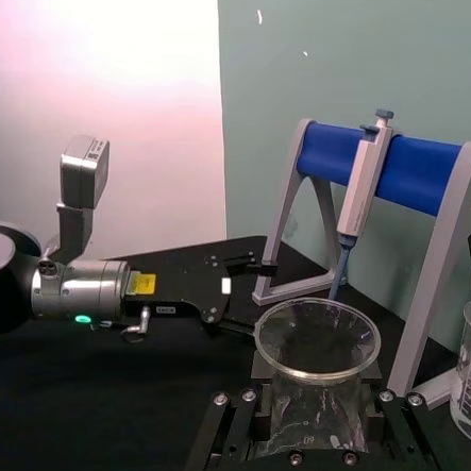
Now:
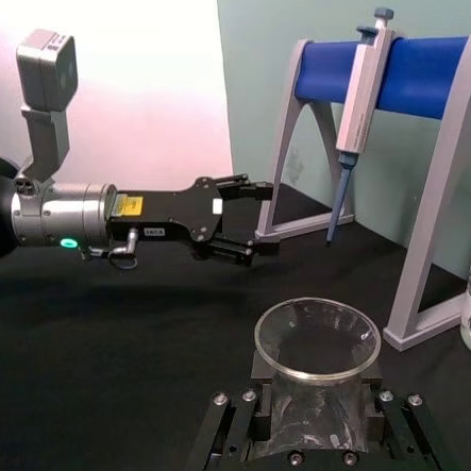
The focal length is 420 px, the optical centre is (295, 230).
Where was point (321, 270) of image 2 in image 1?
hidden
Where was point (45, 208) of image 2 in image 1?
[64, 287]
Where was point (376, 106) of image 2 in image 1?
[375, 194]
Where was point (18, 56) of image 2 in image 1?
[62, 163]
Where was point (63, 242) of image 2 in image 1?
[77, 318]
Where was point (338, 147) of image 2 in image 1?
[339, 230]
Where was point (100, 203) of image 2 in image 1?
[116, 283]
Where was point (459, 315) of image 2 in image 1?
[449, 392]
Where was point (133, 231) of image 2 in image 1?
[146, 309]
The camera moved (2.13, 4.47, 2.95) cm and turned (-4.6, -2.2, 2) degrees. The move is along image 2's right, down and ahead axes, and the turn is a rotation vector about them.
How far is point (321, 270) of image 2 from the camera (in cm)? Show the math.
Same point in image 1: hidden, so can't triangulate
Depth by eye ≈ 53.2 cm
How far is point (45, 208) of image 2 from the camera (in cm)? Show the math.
Same point in image 1: (64, 287)
Lens distortion: small
Without the rotation = (64, 287) rotated by (4.6, 2.2, -2) degrees = (88, 260)
Parallax in y = 260 − 208 = 52 px
Pixels from centre = 260 − 230 = 30 px
Depth = (focal length × move down − pixels from centre × move ahead) ÷ parallax = (420 × 4.47 − 30 × 2.95) ÷ 52 = (1877.4 − 88.5) ÷ 52 = 1788.9 ÷ 52 = 34.4 cm
